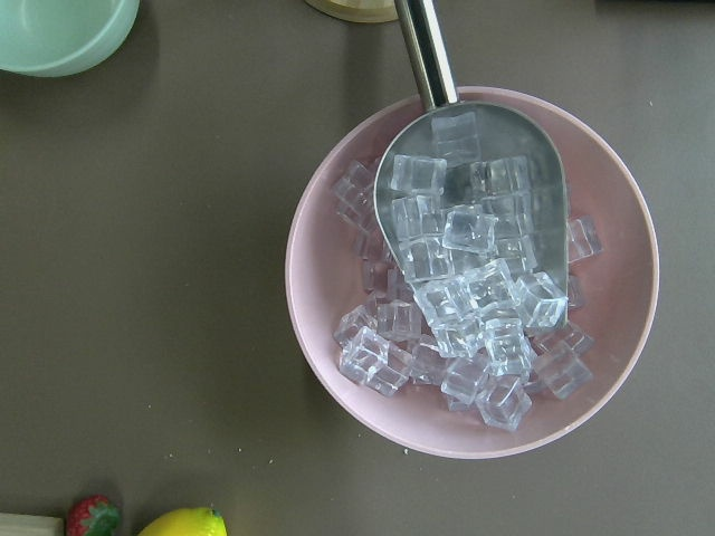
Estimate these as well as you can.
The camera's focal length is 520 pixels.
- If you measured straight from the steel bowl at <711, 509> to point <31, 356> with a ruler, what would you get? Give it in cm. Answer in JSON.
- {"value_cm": null}
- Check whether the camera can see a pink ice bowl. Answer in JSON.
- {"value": true}
